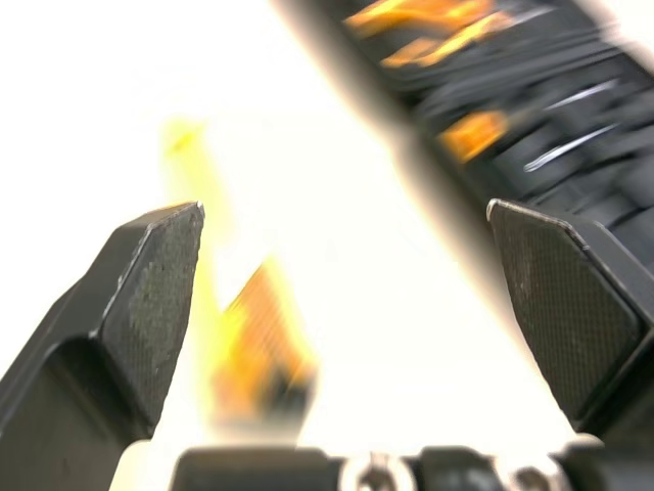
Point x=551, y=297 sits 7.3 cm from the camera.
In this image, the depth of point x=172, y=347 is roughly 7.7 cm.
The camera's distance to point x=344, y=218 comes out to 19.1 cm.
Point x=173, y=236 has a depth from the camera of 7.9 cm.
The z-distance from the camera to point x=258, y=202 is 18.3 cm.
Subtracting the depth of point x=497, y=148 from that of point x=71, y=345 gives -15.9 cm.
